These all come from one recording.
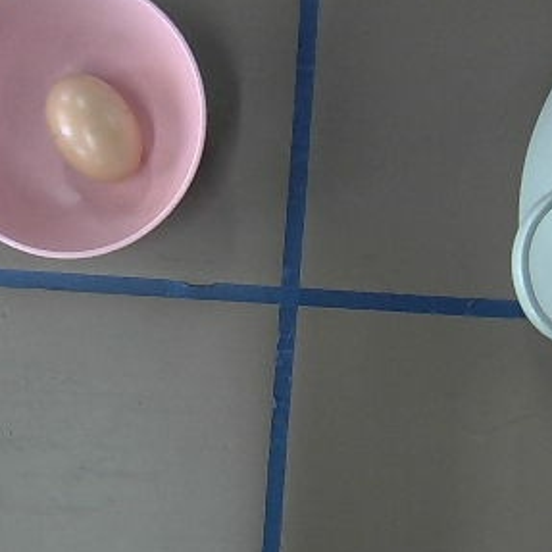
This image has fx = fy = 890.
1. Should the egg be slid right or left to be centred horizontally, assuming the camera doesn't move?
Right
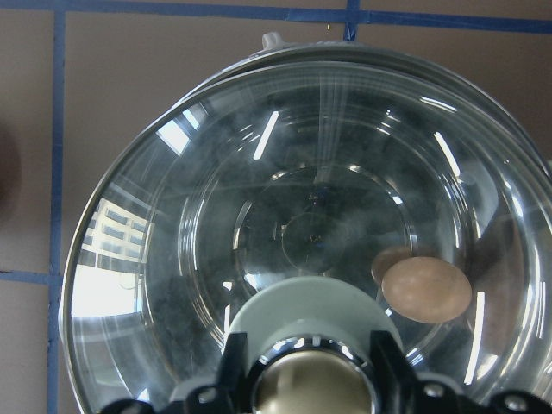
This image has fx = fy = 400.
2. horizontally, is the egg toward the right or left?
Right
